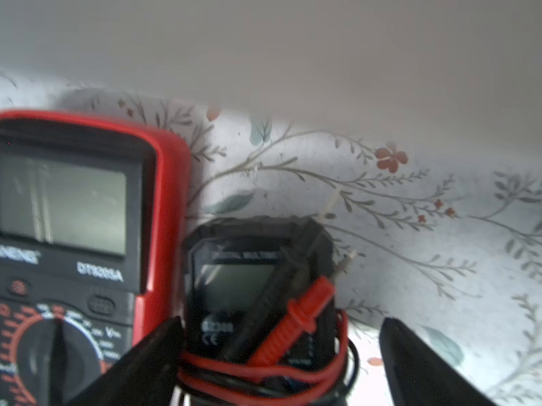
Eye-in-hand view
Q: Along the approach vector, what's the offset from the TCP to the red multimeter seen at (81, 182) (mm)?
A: About 26 millimeters, forward only.
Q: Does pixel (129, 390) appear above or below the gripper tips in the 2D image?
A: Pixel (129, 390) appears below the gripper tips in the 2D image.
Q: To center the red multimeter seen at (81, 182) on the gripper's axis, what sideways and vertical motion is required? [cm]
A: Move 8.7 centimeters to the left and 5.1 centimeters up.
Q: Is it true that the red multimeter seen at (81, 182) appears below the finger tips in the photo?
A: No.
